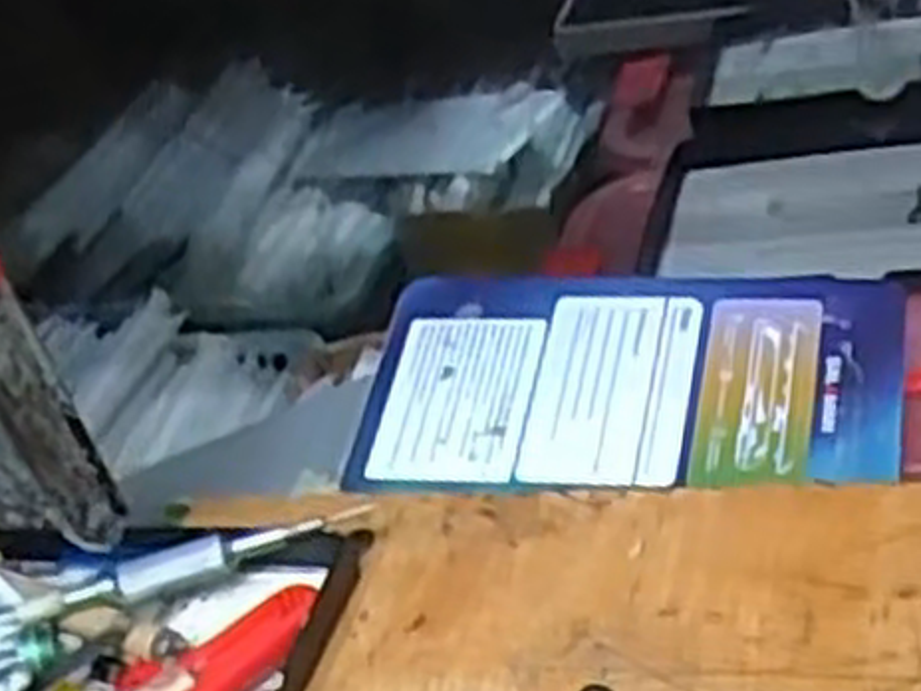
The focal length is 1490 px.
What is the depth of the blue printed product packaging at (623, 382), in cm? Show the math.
Edge pixels: (371, 382), (907, 386)
Real span ≈ 18.4 cm
Apparent span = √((907 − 371)² + (386 − 382)²) = 536 px
Depth = focal length × real span ÷ apparent span = 1490 × 18.4 ÷ 536 = 51.1 cm
